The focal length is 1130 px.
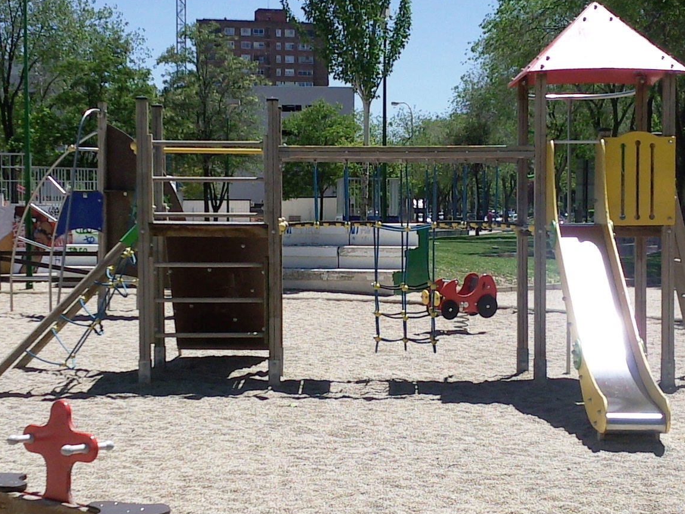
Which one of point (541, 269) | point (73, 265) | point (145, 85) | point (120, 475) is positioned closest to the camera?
point (120, 475)

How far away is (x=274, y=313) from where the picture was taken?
461 inches

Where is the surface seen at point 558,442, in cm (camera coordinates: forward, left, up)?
(853, -165, -141)

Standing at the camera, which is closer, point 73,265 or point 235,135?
point 73,265

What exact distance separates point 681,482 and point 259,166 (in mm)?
55050

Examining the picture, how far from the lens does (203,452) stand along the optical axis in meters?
8.28

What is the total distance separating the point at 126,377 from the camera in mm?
12482

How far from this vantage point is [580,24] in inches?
486

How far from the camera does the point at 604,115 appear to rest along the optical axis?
5111 centimetres

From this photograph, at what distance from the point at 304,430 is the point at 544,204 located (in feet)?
12.2

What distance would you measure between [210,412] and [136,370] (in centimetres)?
295

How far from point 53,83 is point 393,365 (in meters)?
48.0

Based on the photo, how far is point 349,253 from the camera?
25.5 meters

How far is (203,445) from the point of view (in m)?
8.54

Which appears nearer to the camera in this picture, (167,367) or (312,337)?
(167,367)

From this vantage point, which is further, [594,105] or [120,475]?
[594,105]

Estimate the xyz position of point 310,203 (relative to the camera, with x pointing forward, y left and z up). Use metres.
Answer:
(57.39, 1.59, 2.71)

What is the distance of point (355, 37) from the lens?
34.7 m

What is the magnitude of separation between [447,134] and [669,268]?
64.0 m

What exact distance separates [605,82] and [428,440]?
227 inches

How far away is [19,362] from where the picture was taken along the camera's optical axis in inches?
474

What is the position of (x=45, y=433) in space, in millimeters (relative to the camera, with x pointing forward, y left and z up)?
(4734, 1236, -736)

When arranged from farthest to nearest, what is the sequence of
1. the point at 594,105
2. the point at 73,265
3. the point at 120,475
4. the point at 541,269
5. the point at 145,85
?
the point at 145,85
the point at 594,105
the point at 73,265
the point at 541,269
the point at 120,475
